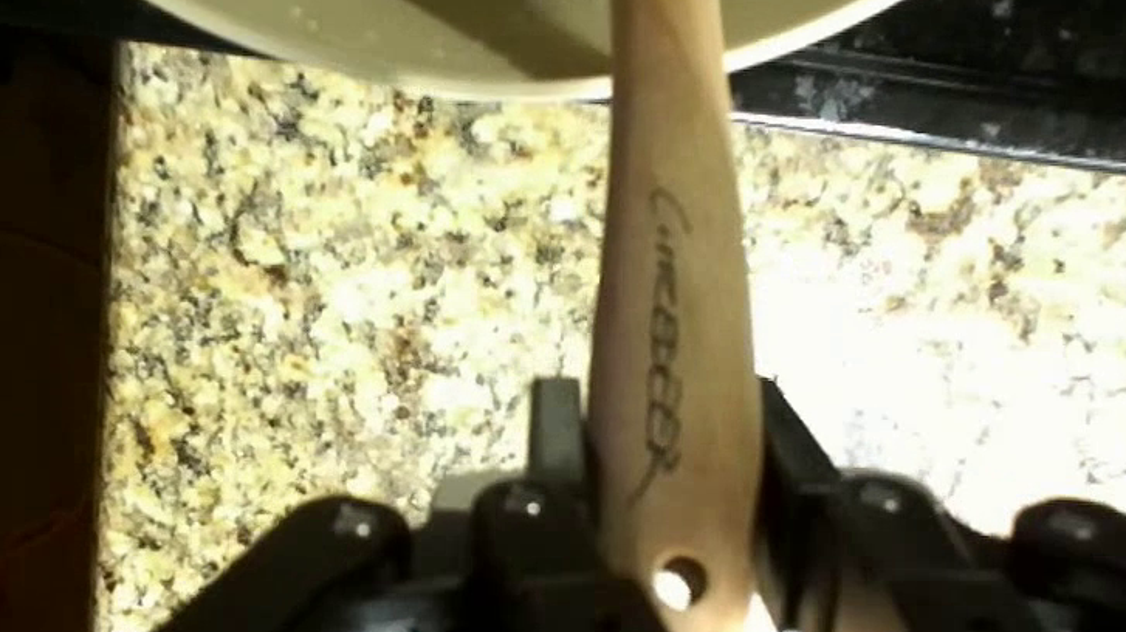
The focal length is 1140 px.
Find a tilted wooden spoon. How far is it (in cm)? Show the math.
Location: (679, 254)
Edges: (605, 240), (743, 239)
Size in the image = sqrt((743 - 605)^2 + (240 - 239)^2) = 138 px
True size: about 1.9 cm
Distance from the camera = focal length * true size / size in the image = 1140 * 1.9 / 138 = 15.7 cm
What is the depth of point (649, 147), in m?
0.159
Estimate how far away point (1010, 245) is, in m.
0.388
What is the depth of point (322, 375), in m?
0.395
